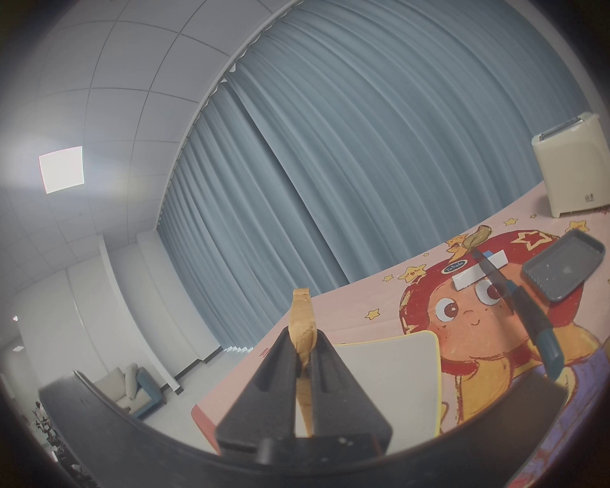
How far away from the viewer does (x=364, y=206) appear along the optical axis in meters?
1.004

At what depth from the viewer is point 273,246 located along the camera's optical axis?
1.379 m

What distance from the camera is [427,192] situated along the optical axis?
2.541ft

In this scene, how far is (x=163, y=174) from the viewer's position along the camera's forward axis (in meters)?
1.866

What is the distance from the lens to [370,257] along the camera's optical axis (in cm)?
102.2

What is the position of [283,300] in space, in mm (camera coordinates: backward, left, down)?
(-1519, 199, 540)

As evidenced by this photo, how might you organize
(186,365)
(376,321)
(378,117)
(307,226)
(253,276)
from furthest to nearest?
(186,365) > (253,276) > (307,226) > (378,117) > (376,321)

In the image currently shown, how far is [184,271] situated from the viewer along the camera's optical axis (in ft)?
8.210

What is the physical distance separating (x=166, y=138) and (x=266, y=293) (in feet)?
7.231

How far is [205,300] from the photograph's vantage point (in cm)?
237.3

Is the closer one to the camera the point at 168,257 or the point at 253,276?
the point at 253,276

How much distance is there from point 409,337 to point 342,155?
101.1 centimetres

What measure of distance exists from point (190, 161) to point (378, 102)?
207.5 centimetres

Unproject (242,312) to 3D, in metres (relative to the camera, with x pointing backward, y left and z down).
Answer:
(-1.921, 0.785, 0.865)

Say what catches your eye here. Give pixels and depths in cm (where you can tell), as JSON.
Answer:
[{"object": "bread", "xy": [301, 314], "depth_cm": 8.7}, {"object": "dark rectangular plate", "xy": [562, 263]}, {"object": "teal-handled knife", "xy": [523, 306]}]

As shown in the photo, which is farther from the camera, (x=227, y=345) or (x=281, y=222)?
(x=227, y=345)

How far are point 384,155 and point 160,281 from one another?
12.596 ft

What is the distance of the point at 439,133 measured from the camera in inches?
25.62
